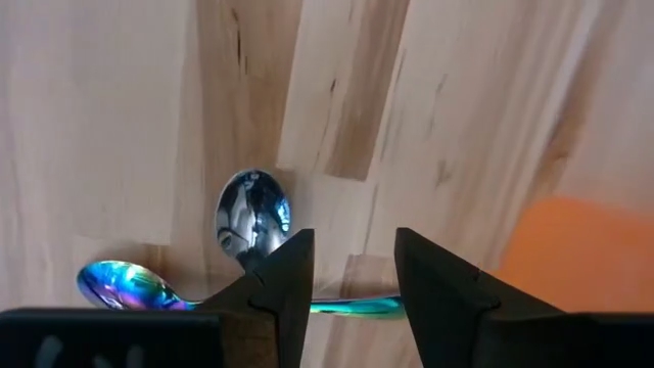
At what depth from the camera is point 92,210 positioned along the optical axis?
142mm

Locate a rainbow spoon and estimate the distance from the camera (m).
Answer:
(129,284), 0.146 m

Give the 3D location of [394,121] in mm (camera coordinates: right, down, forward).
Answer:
(28, -28, 143)

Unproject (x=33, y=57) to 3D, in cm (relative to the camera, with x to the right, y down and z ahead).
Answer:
(-11.0, -4.8, 12.2)

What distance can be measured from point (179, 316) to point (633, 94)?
20.2 centimetres

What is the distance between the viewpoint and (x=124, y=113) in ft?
0.43

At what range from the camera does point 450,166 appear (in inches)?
6.02

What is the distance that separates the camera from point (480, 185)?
0.517ft

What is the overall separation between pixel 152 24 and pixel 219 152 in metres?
0.05

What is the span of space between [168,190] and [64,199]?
43mm

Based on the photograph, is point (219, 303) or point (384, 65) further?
point (384, 65)

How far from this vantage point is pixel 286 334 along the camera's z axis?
2.54 inches

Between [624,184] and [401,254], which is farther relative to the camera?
[624,184]

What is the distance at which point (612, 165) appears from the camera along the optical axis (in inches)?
6.36

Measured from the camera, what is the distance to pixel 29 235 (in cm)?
14.3

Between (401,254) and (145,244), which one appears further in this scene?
(145,244)

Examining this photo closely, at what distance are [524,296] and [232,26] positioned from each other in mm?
127

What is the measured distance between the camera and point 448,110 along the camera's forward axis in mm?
144
